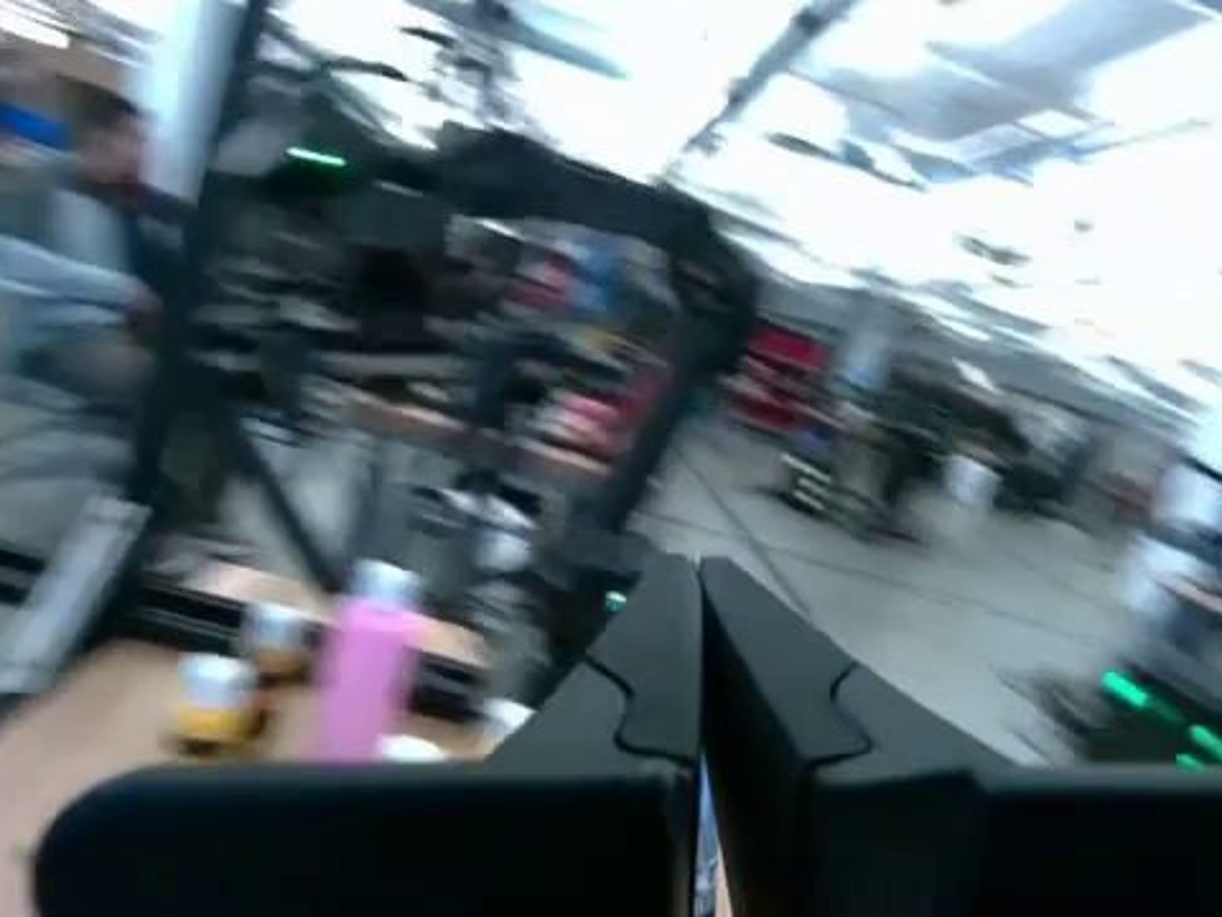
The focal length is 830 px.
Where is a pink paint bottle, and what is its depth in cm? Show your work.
Pixel: (362, 683)
Edges: (328, 656), (413, 672)
Size in pixels = √((413 - 328)² + (672 - 656)²) = 86 px
Real size ≈ 5.3 cm
Depth = focal length × real size / size in pixels = 830 × 5.3 / 86 = 51.2 cm
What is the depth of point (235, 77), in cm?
58.2
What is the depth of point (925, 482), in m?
5.336
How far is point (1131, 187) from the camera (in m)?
4.366
